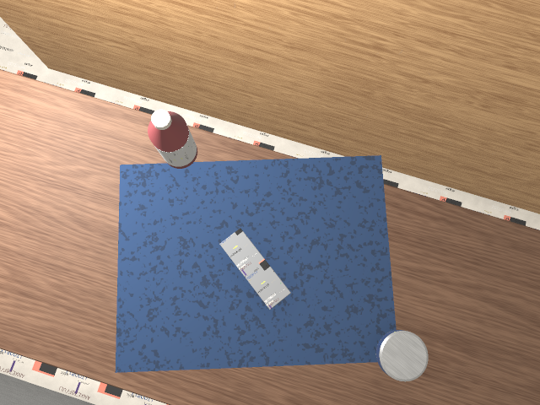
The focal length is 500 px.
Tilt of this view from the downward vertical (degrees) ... 11°
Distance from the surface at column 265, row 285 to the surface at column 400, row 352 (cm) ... 26.6 cm
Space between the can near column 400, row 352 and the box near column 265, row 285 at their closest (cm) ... 18.2 cm
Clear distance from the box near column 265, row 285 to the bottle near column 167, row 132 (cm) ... 17.1 cm
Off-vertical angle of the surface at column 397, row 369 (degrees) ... 90°
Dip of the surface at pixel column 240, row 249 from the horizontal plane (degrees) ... 0°
